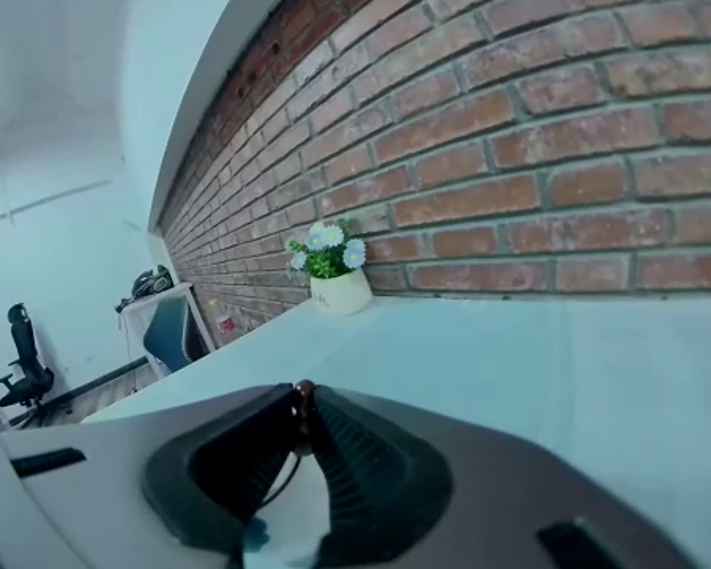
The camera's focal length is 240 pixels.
Q: Work out how far the spoon at pixel 301,416 is from the camera's viewpoint. Reply in plain English.
A: The depth is 10.1 cm.
Q: From where this photo was taken, how far away is the point at 306,125? Reply in plain English.
A: Its depth is about 44.4 cm.
Q: Does the point at 470,339 appear closer to the camera than the point at 271,68 in this picture? (Y/N)
A: Y.
Q: distance from camera to the point at 107,145? Reply in plain English.
A: I'd estimate 154.4 cm.
